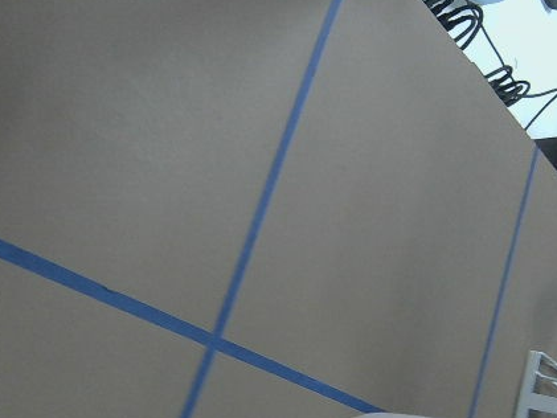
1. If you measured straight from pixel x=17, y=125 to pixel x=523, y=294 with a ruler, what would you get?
65.4 centimetres
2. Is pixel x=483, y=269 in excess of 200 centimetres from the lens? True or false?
false
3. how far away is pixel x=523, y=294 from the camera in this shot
78.9 centimetres
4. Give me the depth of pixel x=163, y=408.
41.4 centimetres
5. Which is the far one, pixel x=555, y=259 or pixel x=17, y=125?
pixel x=555, y=259
